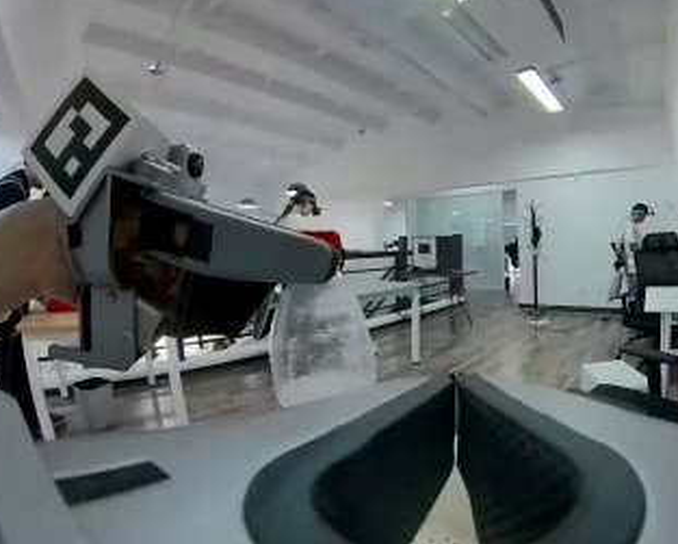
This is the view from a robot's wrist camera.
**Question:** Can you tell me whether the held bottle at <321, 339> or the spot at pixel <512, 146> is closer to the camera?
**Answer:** Comparing the held bottle at <321, 339> and the spot at pixel <512, 146>, the smaller distance from the camera belongs to the held bottle at <321, 339>.

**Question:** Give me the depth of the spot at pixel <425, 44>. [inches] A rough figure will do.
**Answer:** The distance from the camera to the spot at pixel <425, 44> is 125in.

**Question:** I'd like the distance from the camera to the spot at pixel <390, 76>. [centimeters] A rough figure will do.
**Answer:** Looking through the camera, the spot at pixel <390, 76> is about 422cm away.

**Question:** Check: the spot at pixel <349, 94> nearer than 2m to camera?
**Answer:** No

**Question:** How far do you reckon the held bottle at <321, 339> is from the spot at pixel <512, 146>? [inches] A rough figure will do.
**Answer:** The held bottle at <321, 339> and the spot at pixel <512, 146> are 215in apart.

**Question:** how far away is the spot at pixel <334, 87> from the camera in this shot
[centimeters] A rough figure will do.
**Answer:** The depth of the spot at pixel <334, 87> is 467cm.

